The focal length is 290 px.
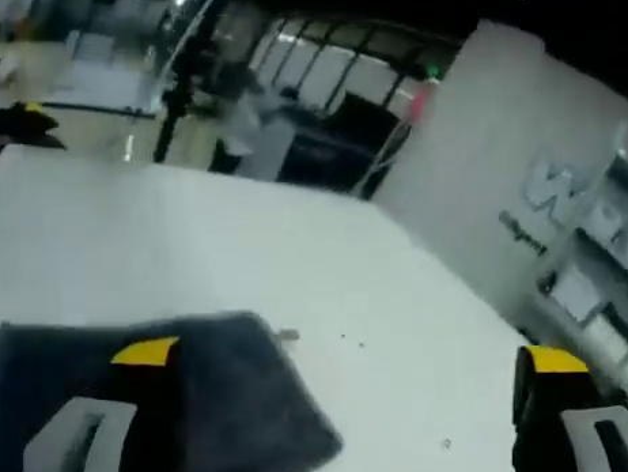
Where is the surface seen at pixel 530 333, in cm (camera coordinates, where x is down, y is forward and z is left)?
(84.8, 178.9, -174.4)

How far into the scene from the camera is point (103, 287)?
0.276m

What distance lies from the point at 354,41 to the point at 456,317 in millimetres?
4410

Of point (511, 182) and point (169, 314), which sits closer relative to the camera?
point (169, 314)

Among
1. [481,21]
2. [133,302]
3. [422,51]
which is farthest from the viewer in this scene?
[422,51]

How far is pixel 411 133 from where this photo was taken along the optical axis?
251.7 cm

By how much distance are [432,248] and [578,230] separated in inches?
53.23

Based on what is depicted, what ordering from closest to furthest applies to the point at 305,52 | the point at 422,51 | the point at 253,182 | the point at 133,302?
1. the point at 133,302
2. the point at 253,182
3. the point at 422,51
4. the point at 305,52

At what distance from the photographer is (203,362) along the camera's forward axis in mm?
254

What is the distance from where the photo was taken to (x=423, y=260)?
2.681ft

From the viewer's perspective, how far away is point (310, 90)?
14.026 feet

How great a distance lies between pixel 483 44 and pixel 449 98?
2.293ft

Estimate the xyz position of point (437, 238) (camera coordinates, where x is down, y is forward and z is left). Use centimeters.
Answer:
(3.4, 246.7, -111.3)

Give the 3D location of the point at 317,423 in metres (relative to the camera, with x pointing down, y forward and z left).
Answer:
(0.194, 0.254, 0.001)

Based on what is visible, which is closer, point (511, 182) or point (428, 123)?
point (511, 182)

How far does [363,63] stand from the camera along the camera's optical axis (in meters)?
3.581

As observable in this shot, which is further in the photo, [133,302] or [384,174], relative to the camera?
[384,174]

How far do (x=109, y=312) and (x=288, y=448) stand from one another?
0.234 m

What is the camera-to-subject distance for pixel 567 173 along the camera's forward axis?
1.633m

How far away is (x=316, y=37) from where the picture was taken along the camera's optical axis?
411.7 cm

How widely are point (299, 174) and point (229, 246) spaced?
6.304 feet

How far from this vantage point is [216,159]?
7.266 feet

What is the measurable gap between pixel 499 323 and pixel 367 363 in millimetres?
552
